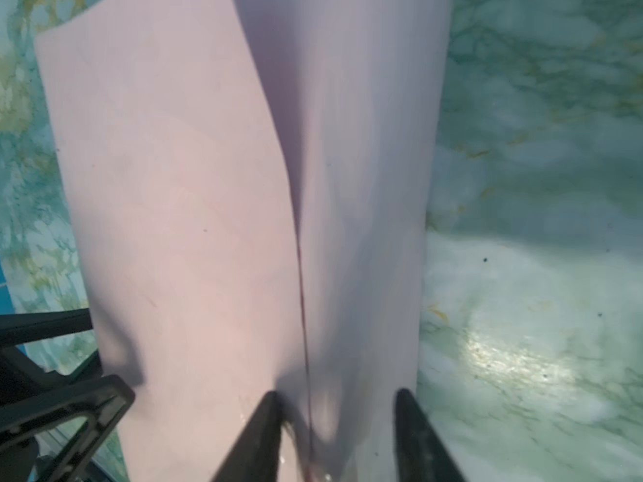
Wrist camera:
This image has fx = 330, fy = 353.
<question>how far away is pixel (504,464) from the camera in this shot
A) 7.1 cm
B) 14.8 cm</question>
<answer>B)</answer>
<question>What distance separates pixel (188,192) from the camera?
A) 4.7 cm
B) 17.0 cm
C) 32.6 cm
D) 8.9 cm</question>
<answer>D)</answer>
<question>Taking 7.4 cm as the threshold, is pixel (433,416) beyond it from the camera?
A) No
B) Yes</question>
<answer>B)</answer>
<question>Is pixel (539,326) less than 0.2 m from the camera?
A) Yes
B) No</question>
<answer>A)</answer>
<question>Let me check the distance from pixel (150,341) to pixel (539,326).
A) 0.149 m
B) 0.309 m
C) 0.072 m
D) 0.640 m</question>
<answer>A)</answer>
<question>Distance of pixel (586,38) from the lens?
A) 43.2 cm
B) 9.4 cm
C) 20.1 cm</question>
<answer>B)</answer>
